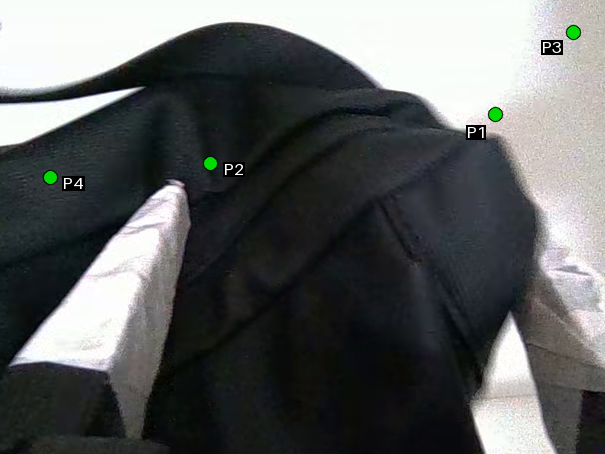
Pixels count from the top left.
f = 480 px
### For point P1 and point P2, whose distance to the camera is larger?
point P1

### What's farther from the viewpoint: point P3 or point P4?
point P3

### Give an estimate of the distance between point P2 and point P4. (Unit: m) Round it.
0.05 m

